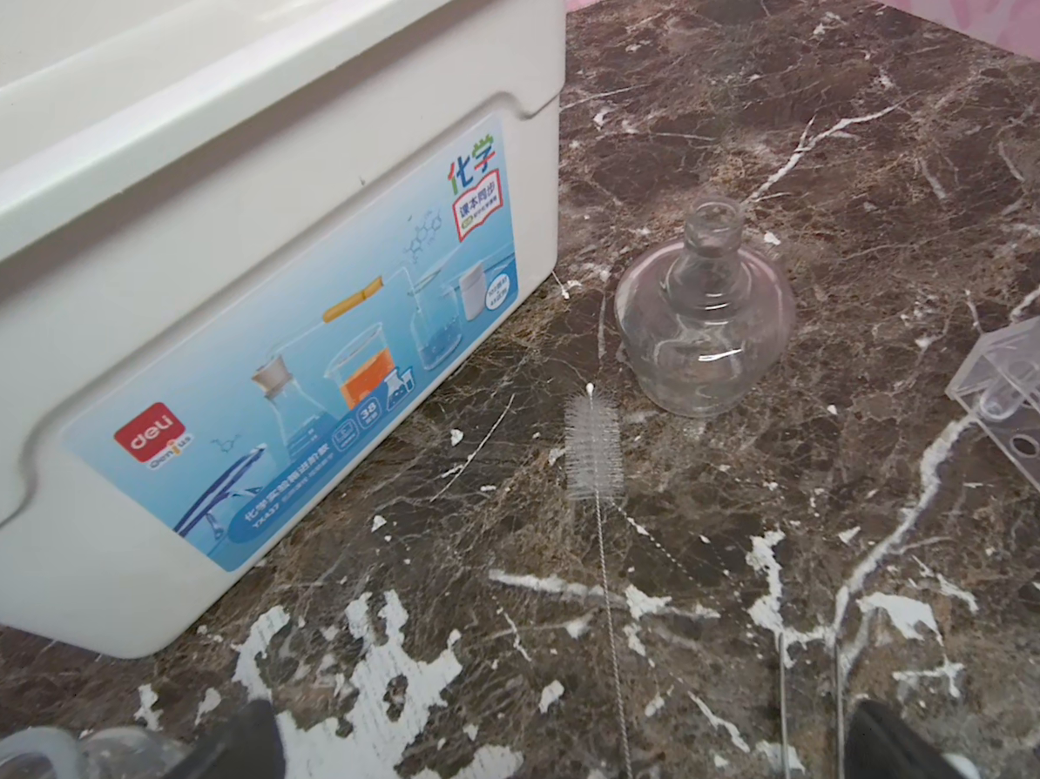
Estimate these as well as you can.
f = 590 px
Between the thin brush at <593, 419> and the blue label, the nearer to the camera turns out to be the blue label.
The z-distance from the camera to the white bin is 13 centimetres.
